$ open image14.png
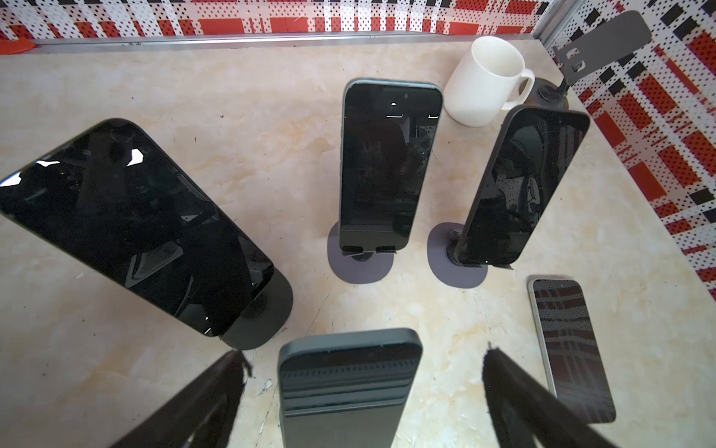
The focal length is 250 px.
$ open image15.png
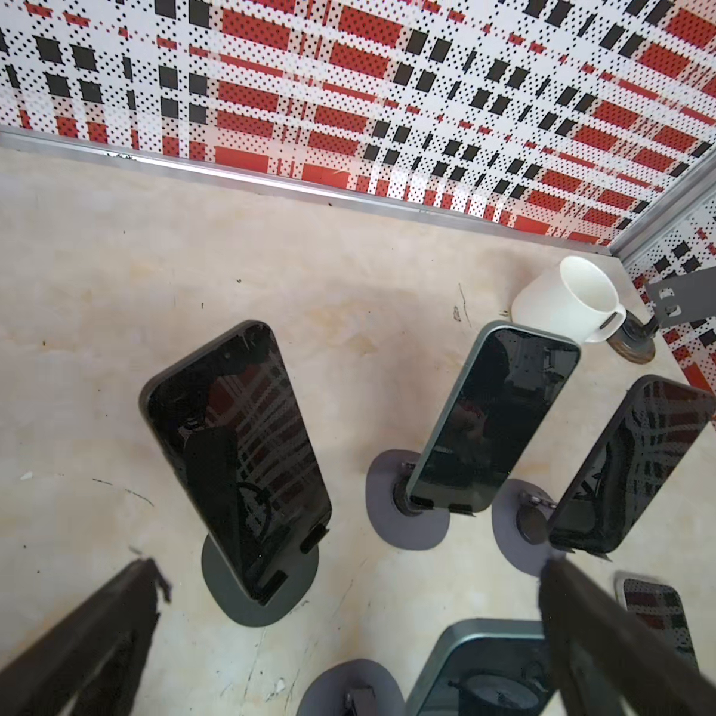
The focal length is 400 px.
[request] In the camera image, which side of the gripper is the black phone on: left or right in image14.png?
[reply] Right
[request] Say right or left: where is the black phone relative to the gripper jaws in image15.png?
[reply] Right
